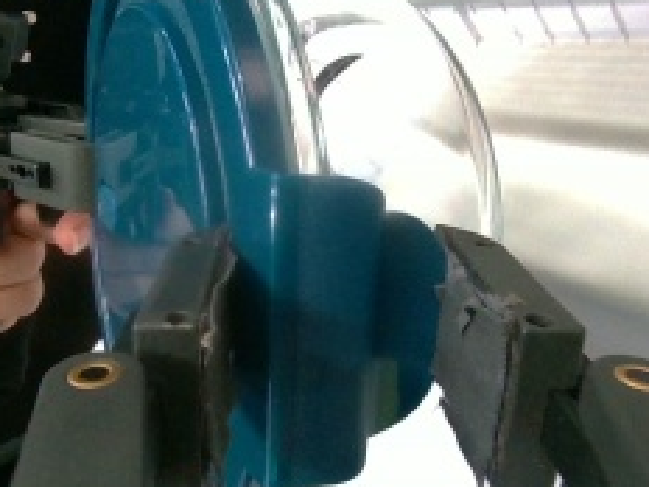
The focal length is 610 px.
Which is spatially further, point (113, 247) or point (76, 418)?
point (113, 247)

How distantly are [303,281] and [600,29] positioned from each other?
1.224 feet

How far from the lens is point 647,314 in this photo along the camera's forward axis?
0.942 ft

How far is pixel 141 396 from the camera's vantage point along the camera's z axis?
0.065 metres

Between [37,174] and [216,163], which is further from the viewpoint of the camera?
[37,174]

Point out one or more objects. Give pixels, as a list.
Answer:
- bowl [169, 124]

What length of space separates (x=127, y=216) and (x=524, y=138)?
0.881 ft

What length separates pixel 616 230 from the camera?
1.021ft

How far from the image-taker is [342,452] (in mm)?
99

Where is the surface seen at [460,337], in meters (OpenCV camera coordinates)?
(0.020, 0.014, 0.094)

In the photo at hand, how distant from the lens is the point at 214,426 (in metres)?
0.078

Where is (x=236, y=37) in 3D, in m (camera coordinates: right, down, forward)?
(-0.015, -0.035, 0.101)

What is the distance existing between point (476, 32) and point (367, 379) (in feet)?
1.374

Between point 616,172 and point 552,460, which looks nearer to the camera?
point 552,460

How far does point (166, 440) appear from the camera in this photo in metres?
0.075

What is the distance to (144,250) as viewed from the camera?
0.601 ft

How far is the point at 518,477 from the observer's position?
0.081 meters

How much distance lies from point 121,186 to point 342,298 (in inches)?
4.81
